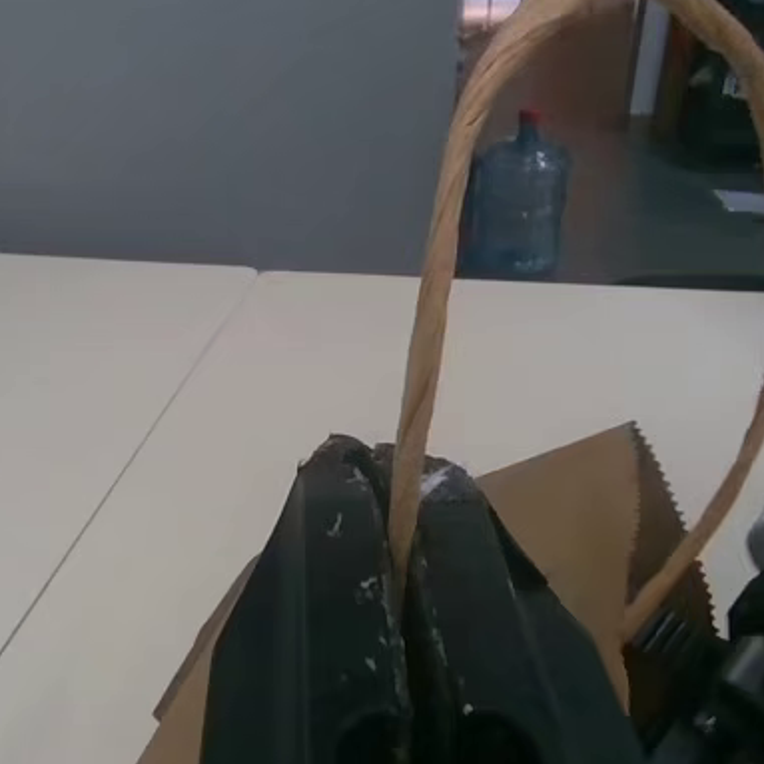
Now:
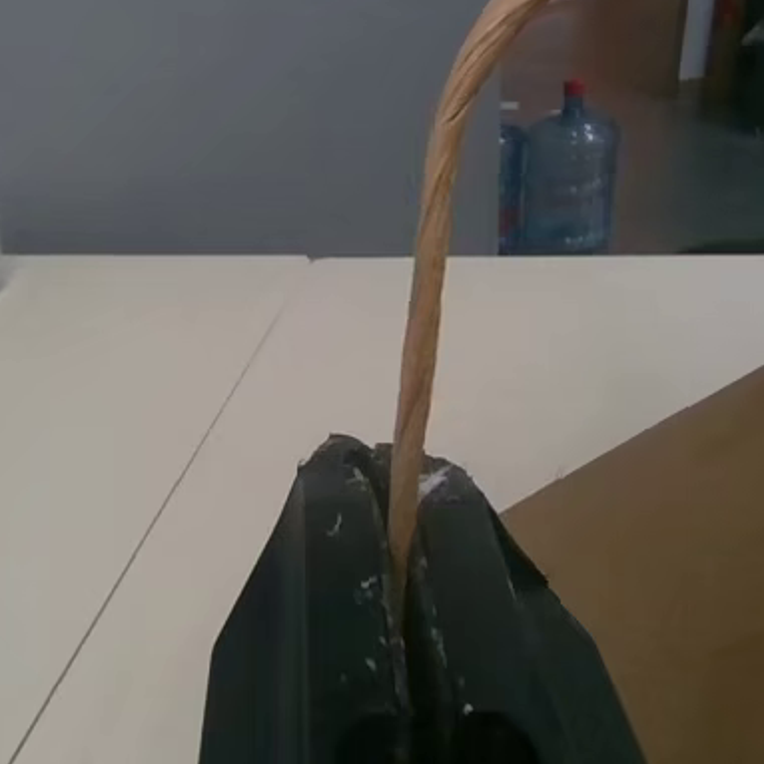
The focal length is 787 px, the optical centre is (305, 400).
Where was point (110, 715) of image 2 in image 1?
[35, 706]
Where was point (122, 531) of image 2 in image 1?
[57, 529]
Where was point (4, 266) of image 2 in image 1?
out of view
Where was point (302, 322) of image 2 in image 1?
[247, 331]
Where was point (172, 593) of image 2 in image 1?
[103, 590]
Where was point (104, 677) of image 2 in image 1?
[31, 670]
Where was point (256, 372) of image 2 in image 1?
[199, 378]
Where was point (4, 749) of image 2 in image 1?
out of view
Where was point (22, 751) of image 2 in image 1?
out of view
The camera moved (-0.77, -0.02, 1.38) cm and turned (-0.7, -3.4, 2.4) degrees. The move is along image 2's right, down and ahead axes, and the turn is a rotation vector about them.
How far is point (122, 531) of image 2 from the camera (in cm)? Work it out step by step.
Match in image 1: (57, 529)
Lens distortion: small
Without the rotation = (57, 529) rotated by (0.7, 3.4, -2.4) degrees = (113, 526)
Shift in x = 113 - 122 = -9 px, too small to triangulate
Estimated depth: about 38.0 cm
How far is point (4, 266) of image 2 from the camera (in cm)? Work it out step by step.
Match in image 1: out of view, so can't triangulate
Estimated depth: about 68.5 cm
